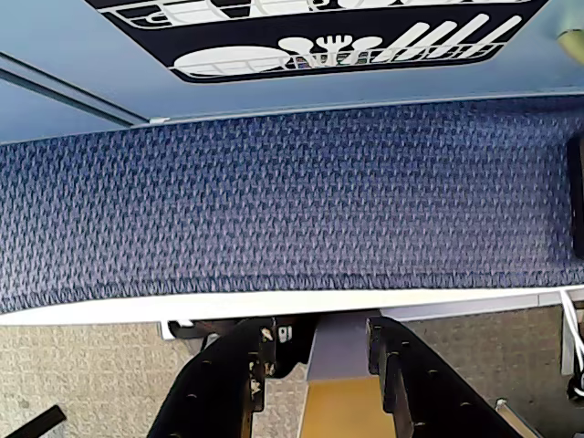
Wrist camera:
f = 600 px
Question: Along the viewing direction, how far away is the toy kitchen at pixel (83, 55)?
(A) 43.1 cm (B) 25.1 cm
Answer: B

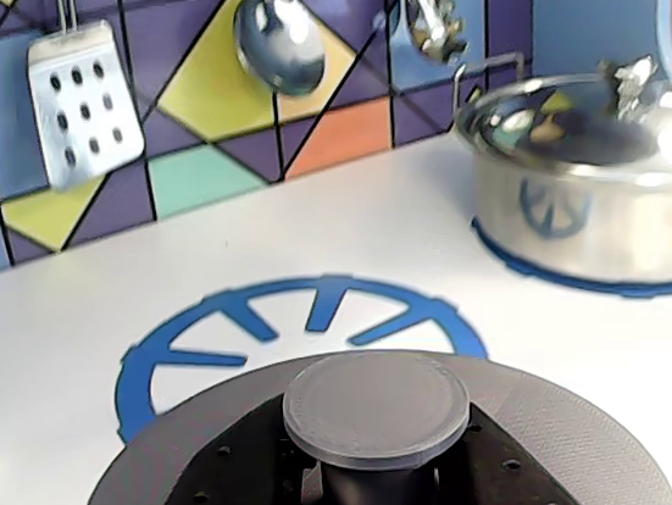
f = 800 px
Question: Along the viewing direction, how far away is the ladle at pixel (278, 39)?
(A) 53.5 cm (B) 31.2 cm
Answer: B

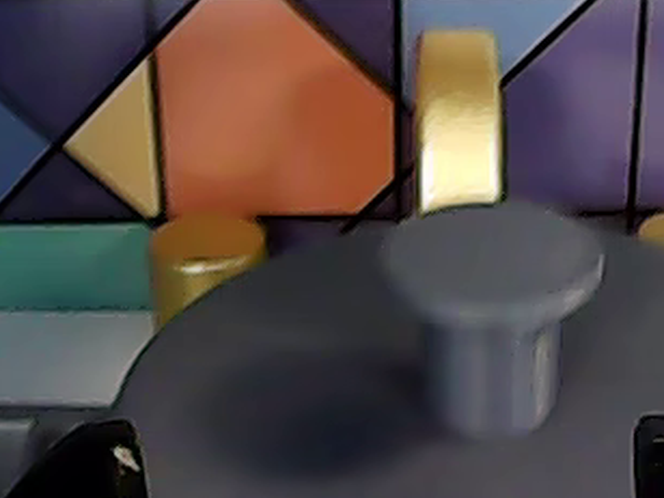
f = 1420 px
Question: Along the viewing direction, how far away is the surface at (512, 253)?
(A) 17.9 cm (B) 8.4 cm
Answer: A

